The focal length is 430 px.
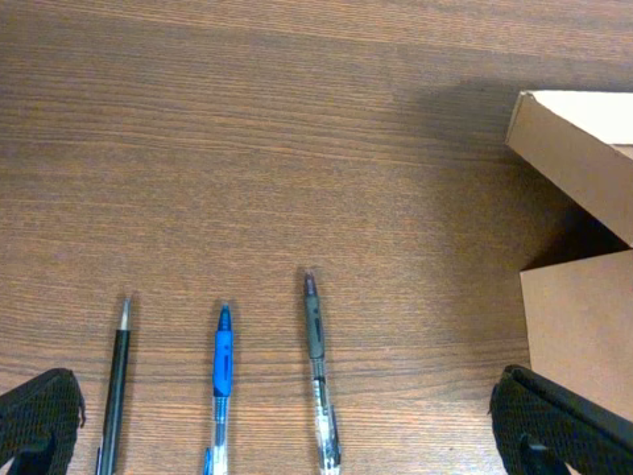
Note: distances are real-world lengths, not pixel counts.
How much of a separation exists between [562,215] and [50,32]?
0.415 meters

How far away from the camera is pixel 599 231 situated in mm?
341

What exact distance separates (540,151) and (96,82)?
320 mm

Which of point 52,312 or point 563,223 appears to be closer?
point 52,312

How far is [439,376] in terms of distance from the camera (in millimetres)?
300

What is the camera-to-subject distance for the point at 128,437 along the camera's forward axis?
26.2 centimetres

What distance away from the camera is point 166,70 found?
12.51 inches

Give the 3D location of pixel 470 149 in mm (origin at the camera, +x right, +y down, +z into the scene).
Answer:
(119, -68, 340)

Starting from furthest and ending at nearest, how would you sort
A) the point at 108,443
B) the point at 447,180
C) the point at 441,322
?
the point at 447,180 → the point at 441,322 → the point at 108,443

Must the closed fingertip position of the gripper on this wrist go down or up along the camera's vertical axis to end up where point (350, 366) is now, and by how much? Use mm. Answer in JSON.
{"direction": "down", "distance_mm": 53}

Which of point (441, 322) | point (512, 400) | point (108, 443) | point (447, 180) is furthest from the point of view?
point (447, 180)

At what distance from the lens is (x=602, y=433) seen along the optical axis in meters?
0.066

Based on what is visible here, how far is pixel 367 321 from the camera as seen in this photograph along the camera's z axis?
0.300m

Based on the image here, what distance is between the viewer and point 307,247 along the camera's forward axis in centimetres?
30.5

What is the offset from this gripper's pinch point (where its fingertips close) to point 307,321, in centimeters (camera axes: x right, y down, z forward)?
(0.0, 2.3, 19.5)

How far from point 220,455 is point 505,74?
1.180 feet

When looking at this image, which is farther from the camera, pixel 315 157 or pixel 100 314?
pixel 315 157

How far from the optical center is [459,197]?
33.0 centimetres

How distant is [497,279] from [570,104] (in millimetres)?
137

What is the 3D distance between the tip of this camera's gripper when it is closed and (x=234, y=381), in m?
0.200

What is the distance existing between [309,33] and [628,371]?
0.308m

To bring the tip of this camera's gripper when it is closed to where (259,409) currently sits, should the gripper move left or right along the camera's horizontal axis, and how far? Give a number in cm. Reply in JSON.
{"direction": "left", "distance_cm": 3.2}

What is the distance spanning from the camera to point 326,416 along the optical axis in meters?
0.279

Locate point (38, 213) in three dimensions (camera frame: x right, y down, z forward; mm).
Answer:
(-191, -17, 282)

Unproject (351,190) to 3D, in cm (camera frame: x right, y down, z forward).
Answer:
(2.5, -3.5, 31.9)

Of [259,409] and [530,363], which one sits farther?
[530,363]

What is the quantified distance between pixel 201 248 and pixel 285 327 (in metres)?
0.080
